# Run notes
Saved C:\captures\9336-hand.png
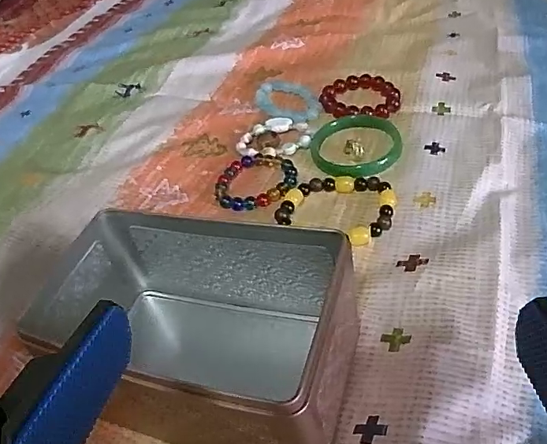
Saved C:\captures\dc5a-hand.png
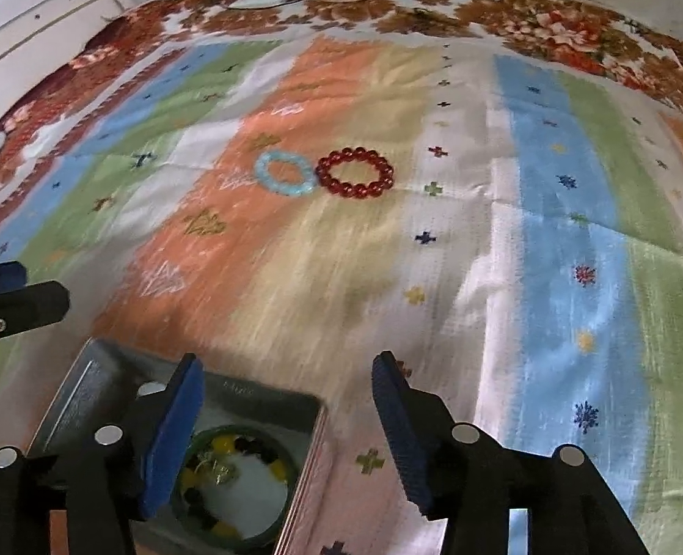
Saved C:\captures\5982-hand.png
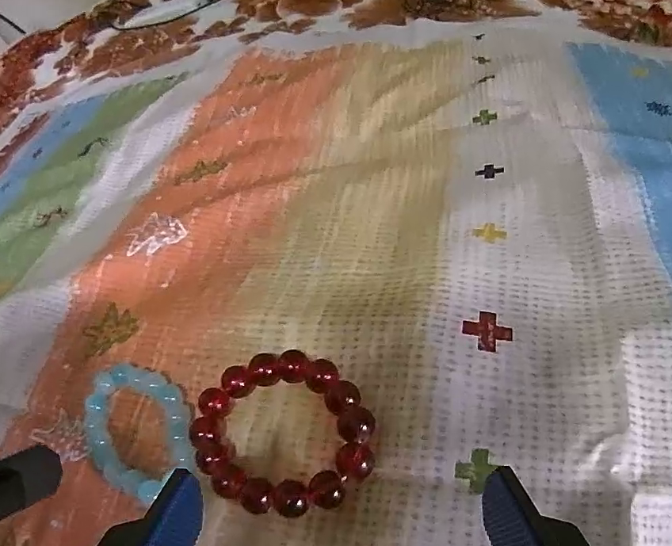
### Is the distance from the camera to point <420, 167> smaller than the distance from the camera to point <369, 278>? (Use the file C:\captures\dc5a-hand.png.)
no

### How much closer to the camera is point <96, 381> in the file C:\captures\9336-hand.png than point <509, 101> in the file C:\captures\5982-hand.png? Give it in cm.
21.6 cm

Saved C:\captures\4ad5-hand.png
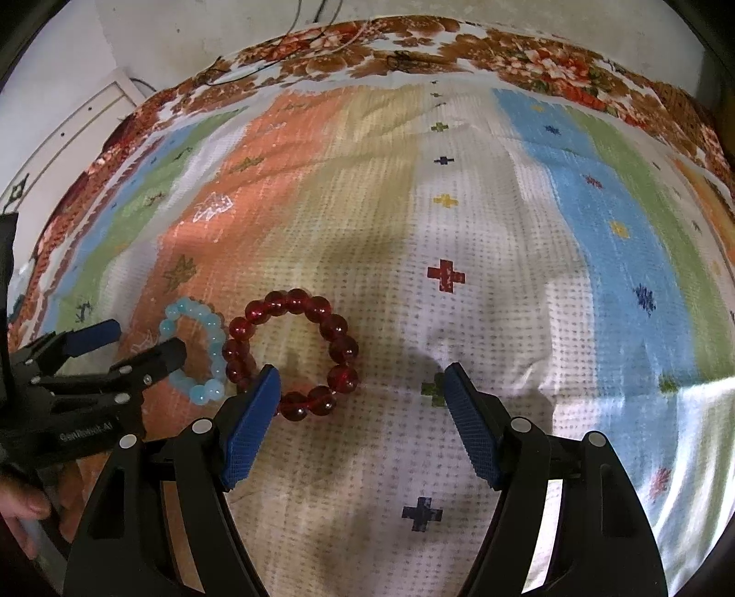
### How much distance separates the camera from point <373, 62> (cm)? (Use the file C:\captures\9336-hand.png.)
about 47.4 cm

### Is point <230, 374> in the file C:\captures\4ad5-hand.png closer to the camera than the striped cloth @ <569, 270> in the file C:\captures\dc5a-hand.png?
yes

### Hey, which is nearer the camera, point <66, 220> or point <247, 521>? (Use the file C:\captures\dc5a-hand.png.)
point <247, 521>

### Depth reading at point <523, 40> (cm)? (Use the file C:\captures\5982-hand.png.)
about 39.1 cm

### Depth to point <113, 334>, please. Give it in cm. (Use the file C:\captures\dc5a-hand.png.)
about 24.5 cm

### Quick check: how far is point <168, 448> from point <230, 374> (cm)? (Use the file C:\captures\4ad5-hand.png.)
about 6.7 cm

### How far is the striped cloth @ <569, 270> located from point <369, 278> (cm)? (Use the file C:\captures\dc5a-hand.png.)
about 16.6 cm

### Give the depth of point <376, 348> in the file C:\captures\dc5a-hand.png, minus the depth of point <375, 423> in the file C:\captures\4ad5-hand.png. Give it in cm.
12.7 cm

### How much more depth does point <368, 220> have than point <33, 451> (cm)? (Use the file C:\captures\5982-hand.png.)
about 11.9 cm

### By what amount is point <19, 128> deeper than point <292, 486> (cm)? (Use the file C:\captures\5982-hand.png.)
about 40.0 cm

